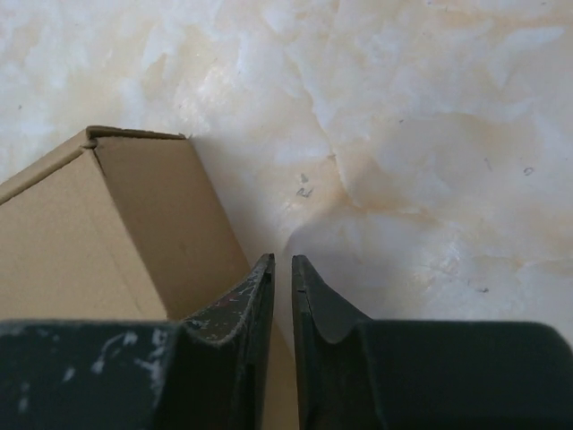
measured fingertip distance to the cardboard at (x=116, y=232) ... 6.6 cm
